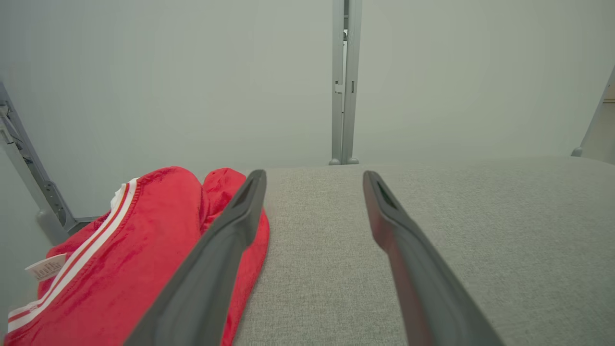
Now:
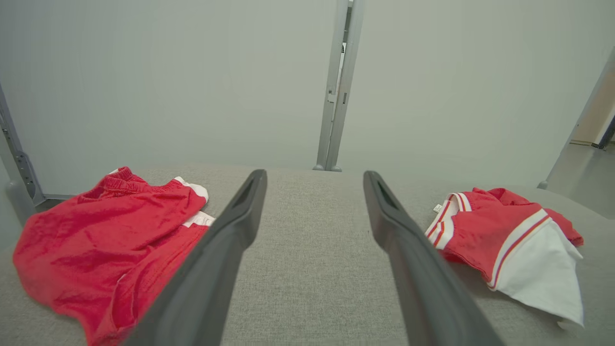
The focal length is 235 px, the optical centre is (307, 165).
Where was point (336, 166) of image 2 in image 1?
[352, 158]
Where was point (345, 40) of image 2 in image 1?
[346, 27]
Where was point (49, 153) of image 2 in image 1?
[74, 178]
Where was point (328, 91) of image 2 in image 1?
[335, 82]
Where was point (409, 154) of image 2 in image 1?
[428, 135]
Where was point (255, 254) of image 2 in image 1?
[275, 263]
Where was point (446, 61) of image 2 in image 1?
[457, 32]
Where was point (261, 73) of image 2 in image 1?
[264, 73]
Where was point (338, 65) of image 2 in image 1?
[342, 54]
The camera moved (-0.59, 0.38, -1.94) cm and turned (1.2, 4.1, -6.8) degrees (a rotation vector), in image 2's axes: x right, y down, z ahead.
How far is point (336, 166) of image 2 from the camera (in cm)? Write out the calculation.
Same point in image 1: (352, 158)
Lens distortion: small
Without the rotation = (352, 158) rotated by (-1.2, -4.1, 6.8) degrees = (335, 167)
Shift in x = 335 - 336 = -1 px, too small to triangulate
Estimated depth ≈ 86.7 cm
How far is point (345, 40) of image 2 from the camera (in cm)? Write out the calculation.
Same point in image 1: (346, 27)
Lens distortion: small
Without the rotation = (346, 27) rotated by (-1.2, -4.1, 6.8) degrees = (344, 40)
Shift in x = 344 - 345 = -1 px, too small to triangulate
Estimated depth ≈ 69.9 cm
